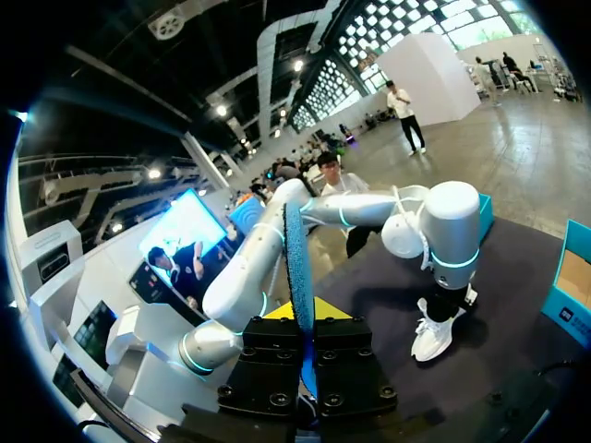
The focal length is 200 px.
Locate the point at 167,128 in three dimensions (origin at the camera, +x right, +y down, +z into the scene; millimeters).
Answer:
(-3960, -2758, 3869)

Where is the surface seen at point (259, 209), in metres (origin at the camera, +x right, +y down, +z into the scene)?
(-0.849, -0.312, 3.314)

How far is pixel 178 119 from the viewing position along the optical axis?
4.034 metres

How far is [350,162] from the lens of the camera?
5.992 m

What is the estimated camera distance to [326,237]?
10.687ft

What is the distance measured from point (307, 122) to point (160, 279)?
7.054 meters

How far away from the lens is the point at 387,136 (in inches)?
237.85

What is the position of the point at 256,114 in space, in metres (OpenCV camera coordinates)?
(-1.995, -4.269, 6.341)

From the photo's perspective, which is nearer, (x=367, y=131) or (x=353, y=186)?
(x=353, y=186)

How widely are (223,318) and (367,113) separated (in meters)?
8.099

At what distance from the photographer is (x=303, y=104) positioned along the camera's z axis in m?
6.507

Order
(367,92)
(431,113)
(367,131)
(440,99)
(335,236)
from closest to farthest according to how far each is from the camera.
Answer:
(335,236) → (440,99) → (431,113) → (367,92) → (367,131)

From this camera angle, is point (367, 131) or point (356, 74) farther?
point (367, 131)

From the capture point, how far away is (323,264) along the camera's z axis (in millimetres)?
2671

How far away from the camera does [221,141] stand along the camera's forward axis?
20.832ft

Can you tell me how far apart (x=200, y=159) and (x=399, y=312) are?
6.830 meters

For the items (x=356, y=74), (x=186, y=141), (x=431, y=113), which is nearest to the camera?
(x=431, y=113)

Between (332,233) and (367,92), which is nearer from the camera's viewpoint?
(332,233)

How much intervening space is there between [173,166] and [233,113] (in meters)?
2.823

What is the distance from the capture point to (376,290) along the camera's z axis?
0.808 meters

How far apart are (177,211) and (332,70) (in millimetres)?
7338

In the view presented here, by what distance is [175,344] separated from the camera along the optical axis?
35.6 centimetres

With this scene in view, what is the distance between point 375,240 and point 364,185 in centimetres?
101.6
